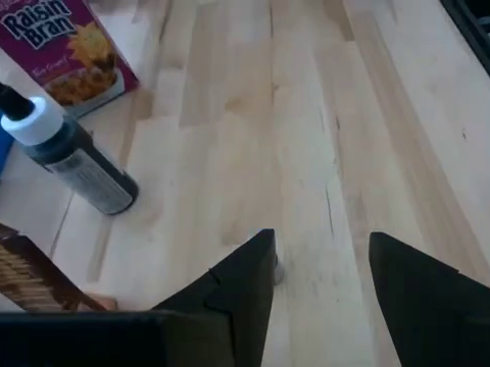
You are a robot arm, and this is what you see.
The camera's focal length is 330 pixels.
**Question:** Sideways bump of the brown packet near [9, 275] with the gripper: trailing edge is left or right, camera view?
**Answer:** right

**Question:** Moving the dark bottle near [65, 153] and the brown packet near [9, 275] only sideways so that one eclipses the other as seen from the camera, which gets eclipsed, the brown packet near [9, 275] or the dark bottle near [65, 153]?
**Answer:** the dark bottle

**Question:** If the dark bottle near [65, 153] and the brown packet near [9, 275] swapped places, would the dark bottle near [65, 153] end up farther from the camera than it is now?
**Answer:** no

